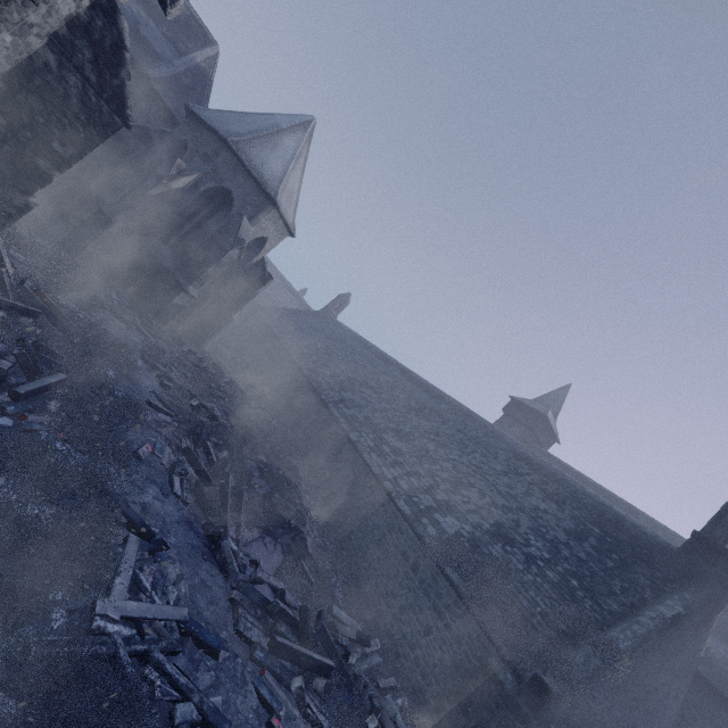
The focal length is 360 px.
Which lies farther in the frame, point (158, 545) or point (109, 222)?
point (109, 222)

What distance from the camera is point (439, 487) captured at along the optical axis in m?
14.5

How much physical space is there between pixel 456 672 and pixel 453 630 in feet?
2.84

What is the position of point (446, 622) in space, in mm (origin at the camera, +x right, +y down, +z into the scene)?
(2234, 7009, 9859)

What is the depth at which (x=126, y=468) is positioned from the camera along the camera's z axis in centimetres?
723

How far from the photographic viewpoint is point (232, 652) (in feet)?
19.9

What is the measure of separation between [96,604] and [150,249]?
13713mm

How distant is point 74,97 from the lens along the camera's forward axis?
6973 millimetres

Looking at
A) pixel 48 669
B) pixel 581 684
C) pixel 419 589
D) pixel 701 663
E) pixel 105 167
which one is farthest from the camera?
pixel 701 663

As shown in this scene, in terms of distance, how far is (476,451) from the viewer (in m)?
17.9

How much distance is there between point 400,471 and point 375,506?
6.46 ft

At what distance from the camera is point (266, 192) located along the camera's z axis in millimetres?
15672

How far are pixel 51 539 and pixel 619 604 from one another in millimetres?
13440

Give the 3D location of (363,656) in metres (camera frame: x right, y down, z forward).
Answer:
(-0.01, 7.03, 8.74)

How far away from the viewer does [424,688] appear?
9.14 meters

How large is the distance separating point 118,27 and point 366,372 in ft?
74.0

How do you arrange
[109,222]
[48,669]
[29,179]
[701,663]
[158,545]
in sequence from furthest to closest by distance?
[701,663]
[109,222]
[29,179]
[158,545]
[48,669]

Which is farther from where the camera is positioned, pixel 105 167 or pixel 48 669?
pixel 105 167

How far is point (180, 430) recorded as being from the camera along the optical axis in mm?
10039

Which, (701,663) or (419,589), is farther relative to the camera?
(701,663)

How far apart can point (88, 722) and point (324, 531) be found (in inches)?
402

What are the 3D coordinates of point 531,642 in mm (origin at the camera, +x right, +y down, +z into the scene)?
(4120, 6829, 8938)

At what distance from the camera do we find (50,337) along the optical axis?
8023mm
